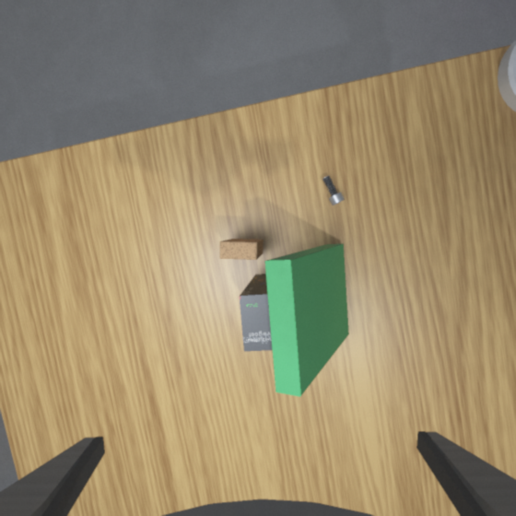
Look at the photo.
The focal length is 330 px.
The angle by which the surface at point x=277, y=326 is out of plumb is 67 degrees.
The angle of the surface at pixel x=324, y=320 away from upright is 23 degrees.
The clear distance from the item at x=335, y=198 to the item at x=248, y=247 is 8.7 cm.
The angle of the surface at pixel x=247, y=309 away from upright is 90 degrees.
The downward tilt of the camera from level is 82 degrees.
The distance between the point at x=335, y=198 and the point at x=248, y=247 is 11.6 cm.
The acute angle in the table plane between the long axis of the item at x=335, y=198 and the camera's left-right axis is 62 degrees.
